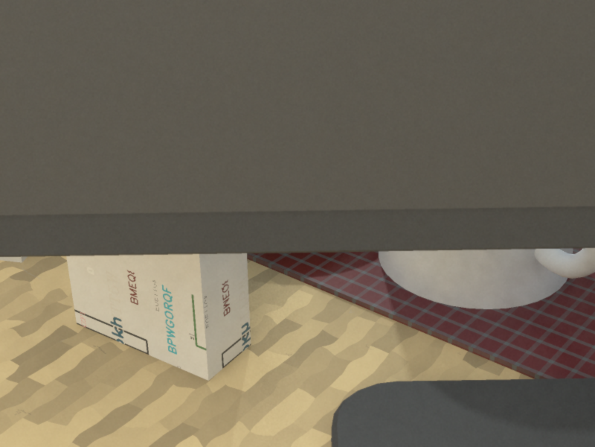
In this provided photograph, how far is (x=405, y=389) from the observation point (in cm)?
34.2

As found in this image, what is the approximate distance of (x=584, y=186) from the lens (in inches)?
8.29

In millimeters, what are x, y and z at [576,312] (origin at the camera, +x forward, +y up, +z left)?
(398, -38, -120)

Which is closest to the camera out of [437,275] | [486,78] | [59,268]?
[486,78]

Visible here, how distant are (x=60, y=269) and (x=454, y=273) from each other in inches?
7.30

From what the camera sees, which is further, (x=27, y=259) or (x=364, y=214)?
(x=27, y=259)

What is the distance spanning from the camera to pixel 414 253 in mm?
403

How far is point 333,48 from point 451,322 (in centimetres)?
22.0

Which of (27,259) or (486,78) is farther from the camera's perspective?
(27,259)

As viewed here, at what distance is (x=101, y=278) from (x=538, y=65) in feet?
0.746

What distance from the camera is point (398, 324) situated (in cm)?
39.6

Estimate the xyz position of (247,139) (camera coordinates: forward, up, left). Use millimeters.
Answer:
(205, 19, 11)

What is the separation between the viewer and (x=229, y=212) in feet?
0.701

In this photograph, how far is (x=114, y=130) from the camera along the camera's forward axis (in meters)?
0.203

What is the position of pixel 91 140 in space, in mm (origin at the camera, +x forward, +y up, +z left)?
(204, 18, 45)

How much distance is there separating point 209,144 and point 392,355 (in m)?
0.195

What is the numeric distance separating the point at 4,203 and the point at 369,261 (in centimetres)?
24.8

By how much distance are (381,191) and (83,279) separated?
20.4 centimetres

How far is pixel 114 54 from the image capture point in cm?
19.5

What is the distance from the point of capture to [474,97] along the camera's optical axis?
20.0cm

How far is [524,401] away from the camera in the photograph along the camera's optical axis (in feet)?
1.098

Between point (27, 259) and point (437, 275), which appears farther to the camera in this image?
point (27, 259)

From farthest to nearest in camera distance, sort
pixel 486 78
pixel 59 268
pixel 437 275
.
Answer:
1. pixel 59 268
2. pixel 437 275
3. pixel 486 78
